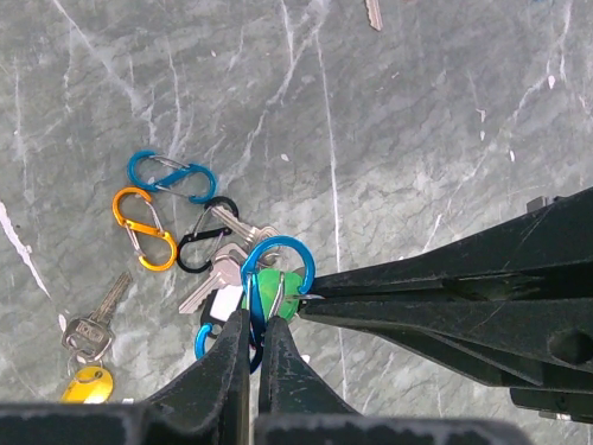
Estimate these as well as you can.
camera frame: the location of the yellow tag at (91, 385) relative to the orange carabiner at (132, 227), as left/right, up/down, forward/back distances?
2.1 centimeters to the left, then 8.9 centimeters down, then 0.5 centimeters back
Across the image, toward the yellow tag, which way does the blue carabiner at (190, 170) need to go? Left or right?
left
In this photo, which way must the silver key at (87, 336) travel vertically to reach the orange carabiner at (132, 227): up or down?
up
